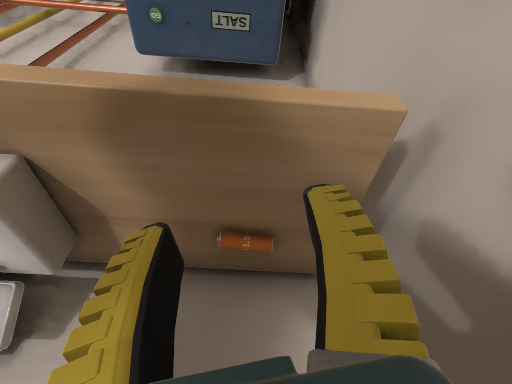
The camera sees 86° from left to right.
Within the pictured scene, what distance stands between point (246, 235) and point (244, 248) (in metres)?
0.011

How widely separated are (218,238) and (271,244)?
0.154ft

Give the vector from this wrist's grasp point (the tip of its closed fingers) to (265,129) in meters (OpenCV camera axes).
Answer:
(0.014, -0.059, 0.031)

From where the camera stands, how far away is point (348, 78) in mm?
378

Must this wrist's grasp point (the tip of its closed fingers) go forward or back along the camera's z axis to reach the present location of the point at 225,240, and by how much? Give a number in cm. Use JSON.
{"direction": "forward", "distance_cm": 9.8}

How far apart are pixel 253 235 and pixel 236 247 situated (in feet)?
0.060

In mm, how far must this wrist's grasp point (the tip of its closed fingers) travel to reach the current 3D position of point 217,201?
84

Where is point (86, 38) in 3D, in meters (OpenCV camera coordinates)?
(-0.460, -0.417, 0.743)

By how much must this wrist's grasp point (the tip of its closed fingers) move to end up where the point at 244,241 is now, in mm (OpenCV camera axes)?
(-2, 23, 100)

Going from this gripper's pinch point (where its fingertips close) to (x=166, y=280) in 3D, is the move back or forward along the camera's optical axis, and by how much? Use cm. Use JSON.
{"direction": "back", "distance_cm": 2.5}

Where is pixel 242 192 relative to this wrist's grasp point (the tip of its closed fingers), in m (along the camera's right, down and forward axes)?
(-0.003, -0.020, 0.071)

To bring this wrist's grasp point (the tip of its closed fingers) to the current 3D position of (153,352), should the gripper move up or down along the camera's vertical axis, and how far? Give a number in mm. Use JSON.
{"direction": "down", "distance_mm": 27}

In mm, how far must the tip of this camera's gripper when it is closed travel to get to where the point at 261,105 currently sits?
74

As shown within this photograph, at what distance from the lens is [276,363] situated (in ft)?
0.170

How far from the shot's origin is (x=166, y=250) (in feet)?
0.411

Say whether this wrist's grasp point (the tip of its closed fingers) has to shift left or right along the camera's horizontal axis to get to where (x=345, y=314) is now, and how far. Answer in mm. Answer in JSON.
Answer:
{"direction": "right", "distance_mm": 29}

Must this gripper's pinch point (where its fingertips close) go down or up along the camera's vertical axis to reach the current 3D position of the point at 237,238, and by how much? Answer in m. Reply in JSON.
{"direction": "down", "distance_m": 0.020}

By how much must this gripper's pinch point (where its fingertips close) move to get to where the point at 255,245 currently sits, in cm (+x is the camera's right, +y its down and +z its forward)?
(0.7, 2.6, 10.1)

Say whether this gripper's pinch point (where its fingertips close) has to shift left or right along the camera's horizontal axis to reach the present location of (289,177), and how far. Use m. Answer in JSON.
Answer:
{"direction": "right", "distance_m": 0.032}

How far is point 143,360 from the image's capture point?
71 millimetres
